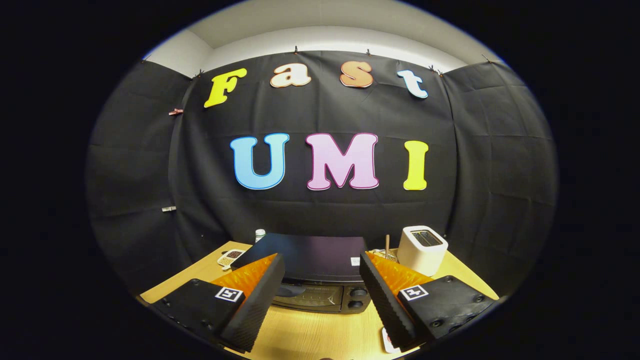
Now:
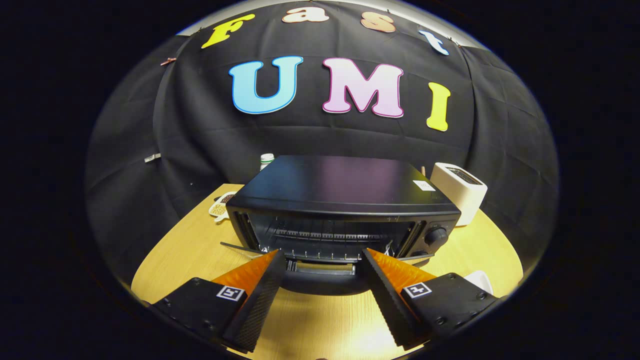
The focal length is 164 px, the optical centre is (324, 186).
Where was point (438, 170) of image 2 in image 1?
[404, 235]
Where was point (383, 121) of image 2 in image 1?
[360, 193]
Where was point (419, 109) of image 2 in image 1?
[395, 174]
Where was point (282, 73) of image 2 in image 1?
[272, 151]
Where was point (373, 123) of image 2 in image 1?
[351, 195]
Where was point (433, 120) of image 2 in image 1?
[410, 182]
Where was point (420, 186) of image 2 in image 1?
[352, 262]
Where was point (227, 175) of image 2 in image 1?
[232, 235]
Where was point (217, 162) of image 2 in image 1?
[224, 224]
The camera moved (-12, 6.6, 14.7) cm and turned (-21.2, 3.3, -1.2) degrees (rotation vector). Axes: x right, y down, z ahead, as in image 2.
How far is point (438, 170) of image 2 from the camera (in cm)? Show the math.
Match in image 1: (404, 235)
Lens distortion: too large to triangulate
Depth ≈ 45.6 cm
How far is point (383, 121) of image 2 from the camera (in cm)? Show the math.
Match in image 1: (360, 193)
Lens distortion: too large to triangulate
Depth ≈ 62.7 cm
